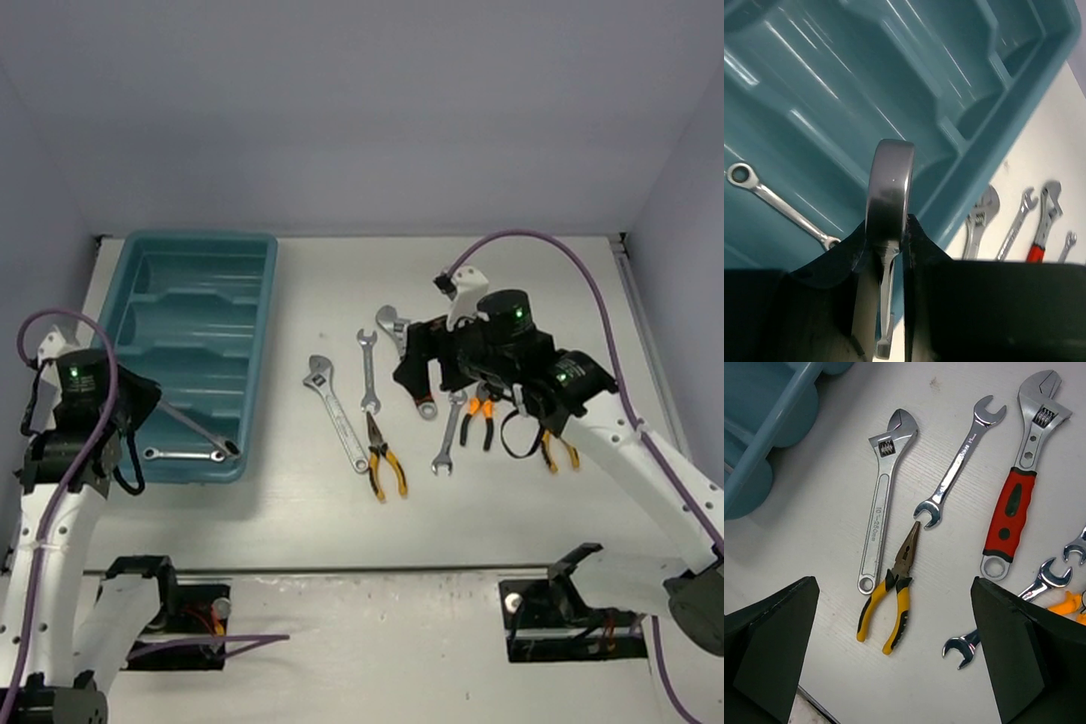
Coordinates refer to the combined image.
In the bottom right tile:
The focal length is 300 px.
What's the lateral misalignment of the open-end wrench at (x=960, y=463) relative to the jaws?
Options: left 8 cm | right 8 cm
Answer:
right 8 cm
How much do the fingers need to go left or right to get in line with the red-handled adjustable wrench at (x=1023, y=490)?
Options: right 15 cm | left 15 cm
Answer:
right 15 cm
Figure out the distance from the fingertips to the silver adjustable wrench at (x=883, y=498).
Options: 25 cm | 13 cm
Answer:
25 cm
